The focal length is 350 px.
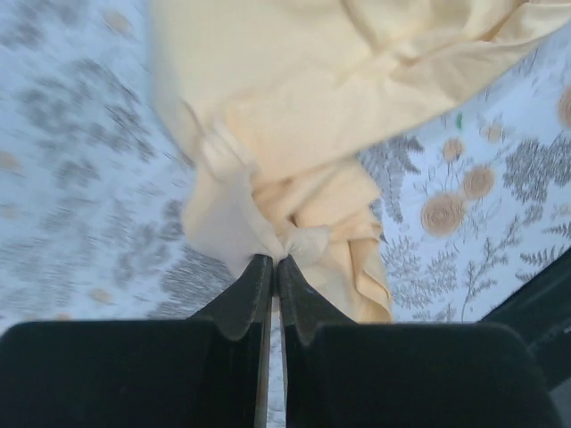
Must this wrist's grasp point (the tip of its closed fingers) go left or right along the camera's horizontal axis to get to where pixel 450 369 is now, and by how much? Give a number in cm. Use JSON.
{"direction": "right", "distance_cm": 1.7}

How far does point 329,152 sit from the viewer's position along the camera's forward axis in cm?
25.9

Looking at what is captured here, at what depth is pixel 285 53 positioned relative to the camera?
0.833 feet

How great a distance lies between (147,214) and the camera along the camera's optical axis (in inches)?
11.33

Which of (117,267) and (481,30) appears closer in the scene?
(481,30)

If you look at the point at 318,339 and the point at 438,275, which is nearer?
the point at 318,339

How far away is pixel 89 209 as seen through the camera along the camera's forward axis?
0.931ft

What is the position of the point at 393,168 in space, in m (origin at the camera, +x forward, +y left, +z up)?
(0.296, -0.098, 0.041)

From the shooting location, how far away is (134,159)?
27.7cm

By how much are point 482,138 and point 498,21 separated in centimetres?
9.3

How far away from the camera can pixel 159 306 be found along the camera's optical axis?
309 millimetres

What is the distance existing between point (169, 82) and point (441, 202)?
242mm

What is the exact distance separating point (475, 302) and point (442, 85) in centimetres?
21.1

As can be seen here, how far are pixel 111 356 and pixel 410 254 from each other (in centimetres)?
31.6

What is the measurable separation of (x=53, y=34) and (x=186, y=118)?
11.9 cm

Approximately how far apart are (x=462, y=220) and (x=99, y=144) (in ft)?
1.031

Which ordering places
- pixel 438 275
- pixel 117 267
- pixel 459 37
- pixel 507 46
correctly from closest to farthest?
pixel 507 46, pixel 459 37, pixel 117 267, pixel 438 275

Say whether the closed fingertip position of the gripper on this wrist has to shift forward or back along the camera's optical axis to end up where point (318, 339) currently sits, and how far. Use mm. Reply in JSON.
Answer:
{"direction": "back", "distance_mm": 114}

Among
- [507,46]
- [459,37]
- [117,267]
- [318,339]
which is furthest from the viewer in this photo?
[117,267]

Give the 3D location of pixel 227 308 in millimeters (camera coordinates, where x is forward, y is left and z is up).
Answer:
(86, 13, -22)

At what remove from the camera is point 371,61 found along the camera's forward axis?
0.261 m

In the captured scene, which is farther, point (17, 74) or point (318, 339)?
point (17, 74)

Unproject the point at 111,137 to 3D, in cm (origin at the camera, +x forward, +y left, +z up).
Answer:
(27.2, 13.0, 6.2)

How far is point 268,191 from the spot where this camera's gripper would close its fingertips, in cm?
10.7

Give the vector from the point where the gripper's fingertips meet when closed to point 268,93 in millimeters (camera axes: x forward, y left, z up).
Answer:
(109, 6, 110)

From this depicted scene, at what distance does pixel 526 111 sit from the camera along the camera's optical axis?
0.294 metres

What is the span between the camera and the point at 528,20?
0.220m
